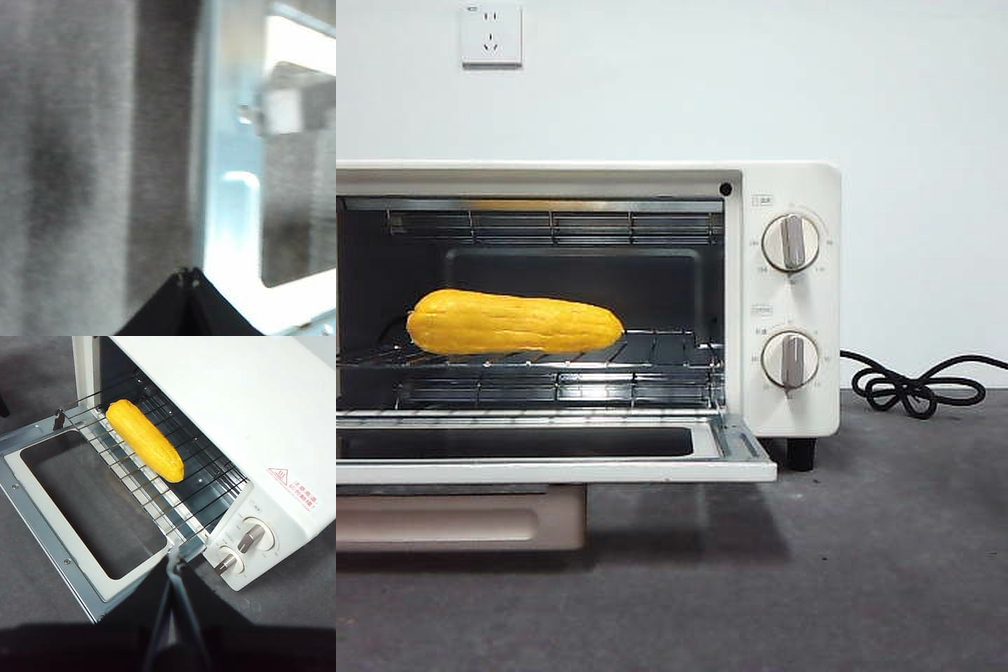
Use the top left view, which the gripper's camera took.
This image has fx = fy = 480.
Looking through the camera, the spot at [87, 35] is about 171 mm away.
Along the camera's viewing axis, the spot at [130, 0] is 183 mm out.
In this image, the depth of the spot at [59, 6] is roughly 164 mm.
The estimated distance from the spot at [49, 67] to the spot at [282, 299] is 130 mm.
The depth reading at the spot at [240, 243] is 165 mm.
